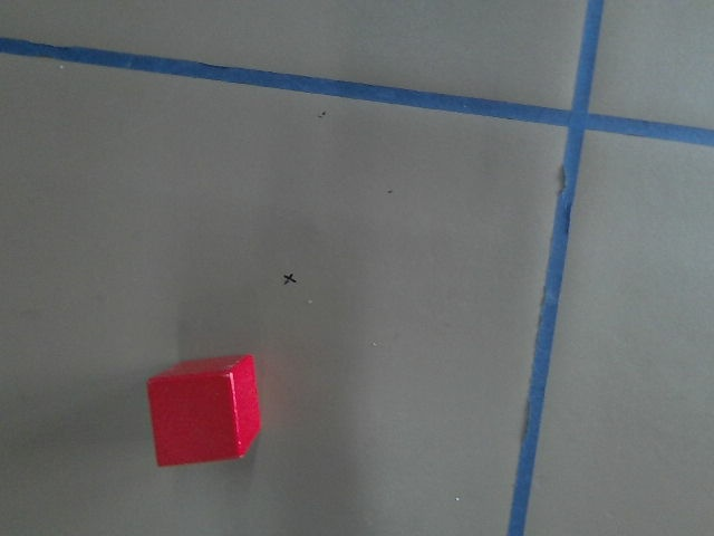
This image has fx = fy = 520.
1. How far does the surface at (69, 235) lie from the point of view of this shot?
~33.5 cm
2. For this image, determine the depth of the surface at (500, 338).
~32.7 cm
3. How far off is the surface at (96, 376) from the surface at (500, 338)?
~26.3 cm
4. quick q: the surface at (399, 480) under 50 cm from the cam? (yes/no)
Yes
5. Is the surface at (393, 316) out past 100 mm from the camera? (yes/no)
Yes
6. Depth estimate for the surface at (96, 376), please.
~33.7 cm
